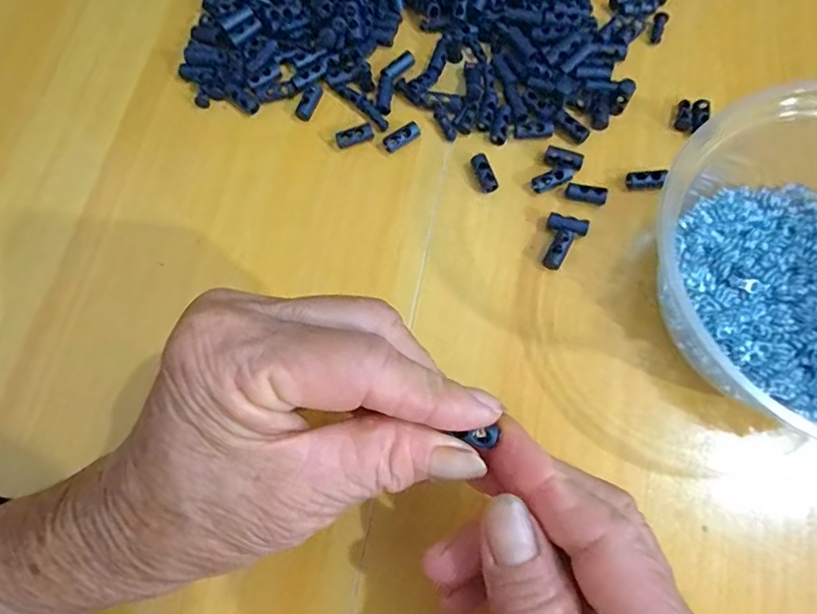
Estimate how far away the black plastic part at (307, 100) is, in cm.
27.3
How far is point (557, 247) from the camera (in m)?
0.241
